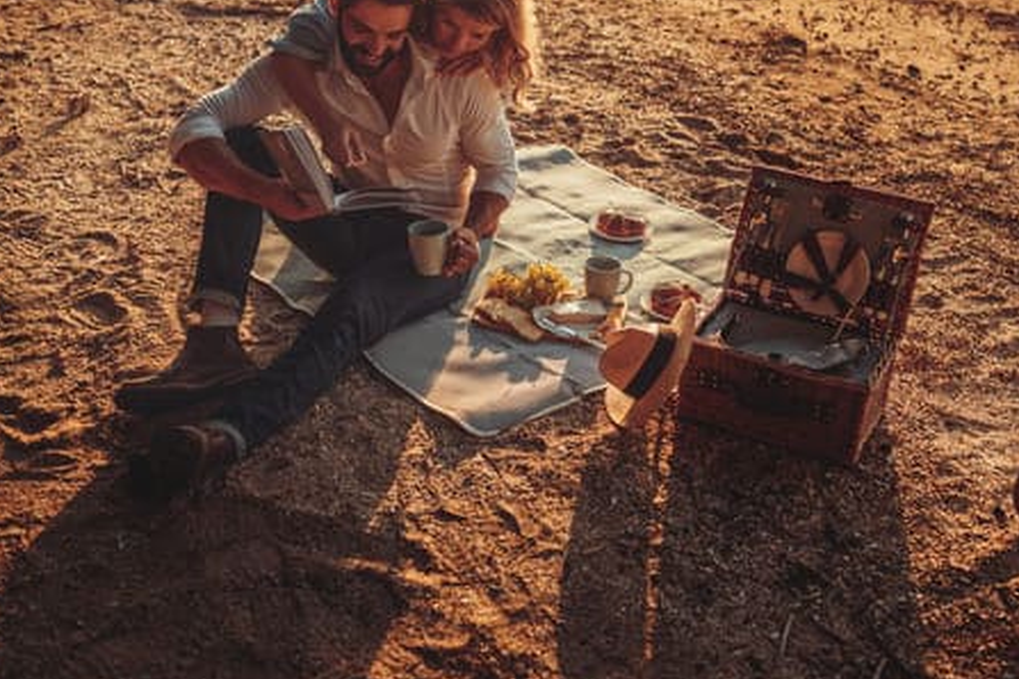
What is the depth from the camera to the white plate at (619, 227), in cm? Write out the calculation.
Edge pixels: (590, 222), (648, 234)
Actual size parallel to the image plane ~ 27.9 cm
Apparent size = sqrt((648 - 590)**2 + (234 - 222)**2) = 59 px
Focal length ~ 1130 px
Depth = focal length * actual size / apparent size = 1130 * 27.9 / 59 = 534.4 cm
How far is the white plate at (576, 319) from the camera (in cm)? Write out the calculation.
Edge pixels: (532, 310), (606, 325)
Actual size parallel to the image plane ~ 30.7 cm
Apparent size = sqrt((606 - 532)**2 + (325 - 310)**2) = 76 px
Depth = focal length * actual size / apparent size = 1130 * 30.7 / 76 = 456.5 cm
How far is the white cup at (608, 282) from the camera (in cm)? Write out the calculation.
Edge pixels: (607, 255), (607, 305)
Actual size parallel to the image plane ~ 20.6 cm
Apparent size = 305 - 255 = 50 px
Depth = focal length * actual size / apparent size = 1130 * 20.6 / 50 = 465.6 cm
